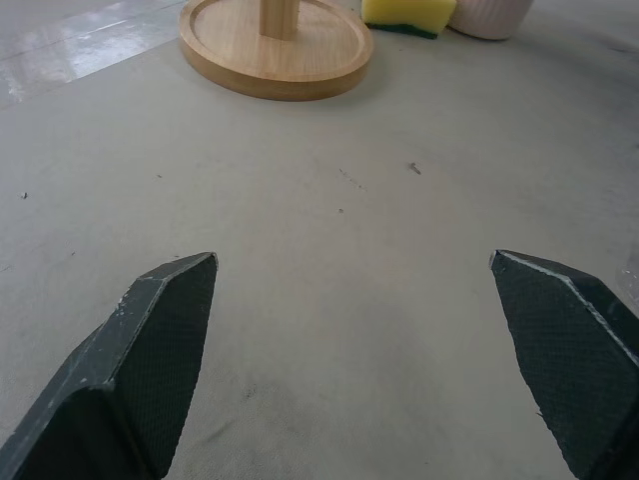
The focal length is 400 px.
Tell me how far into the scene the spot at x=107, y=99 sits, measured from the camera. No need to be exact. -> 195 mm.
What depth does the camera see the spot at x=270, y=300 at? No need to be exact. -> Somewhere near 141 mm.
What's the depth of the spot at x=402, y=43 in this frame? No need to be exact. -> About 284 mm.
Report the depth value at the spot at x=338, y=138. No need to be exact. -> It's about 205 mm away.
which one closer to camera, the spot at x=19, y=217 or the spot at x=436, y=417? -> The spot at x=436, y=417 is closer.
